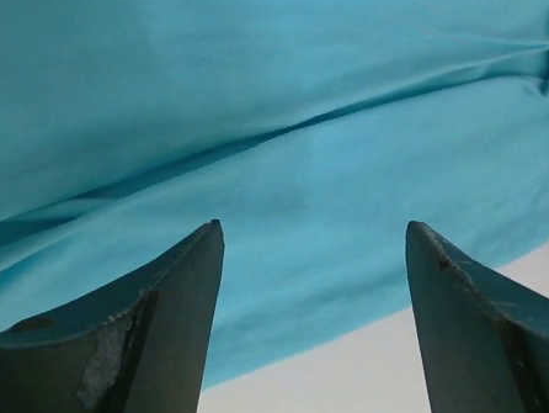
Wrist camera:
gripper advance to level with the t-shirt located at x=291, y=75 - 82 mm
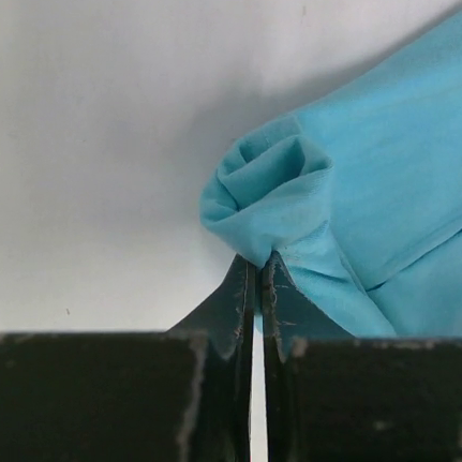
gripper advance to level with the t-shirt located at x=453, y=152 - 47 mm
